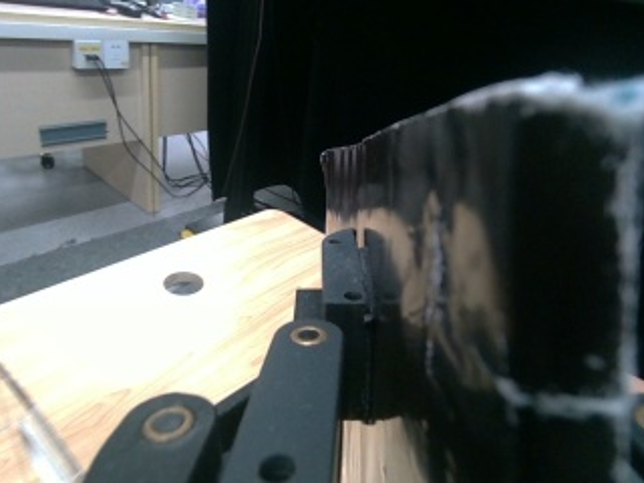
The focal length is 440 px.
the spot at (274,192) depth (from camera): 205.9 centimetres
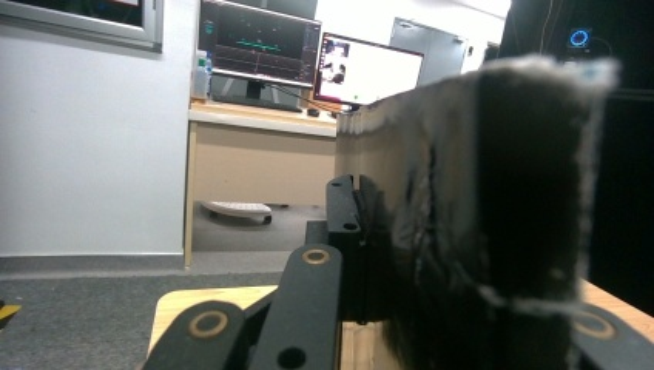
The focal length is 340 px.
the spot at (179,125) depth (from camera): 133.6 centimetres
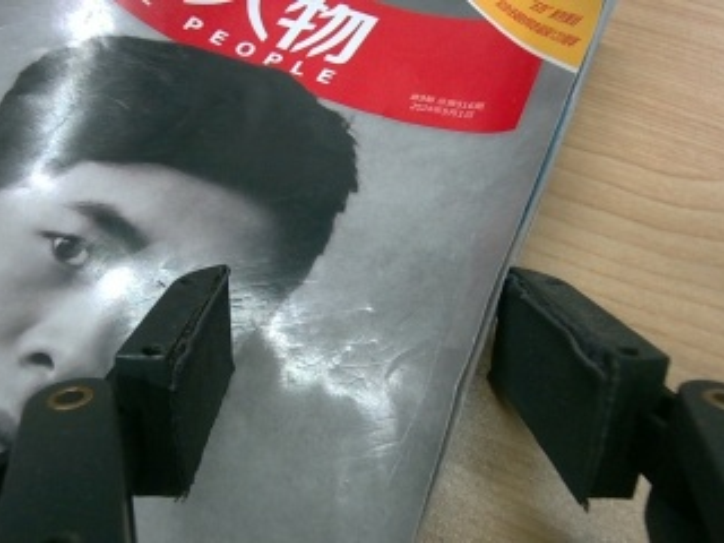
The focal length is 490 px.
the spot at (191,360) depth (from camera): 6.7 centimetres
